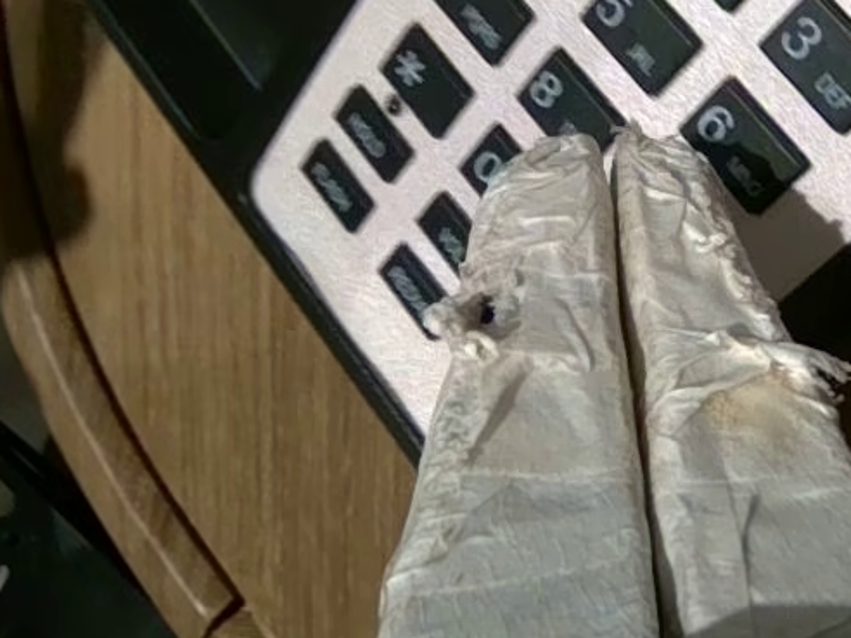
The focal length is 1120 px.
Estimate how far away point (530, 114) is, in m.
0.17
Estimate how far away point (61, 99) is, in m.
0.28
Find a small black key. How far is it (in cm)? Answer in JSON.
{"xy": [755, 158], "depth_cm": 14.7}
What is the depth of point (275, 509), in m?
0.24
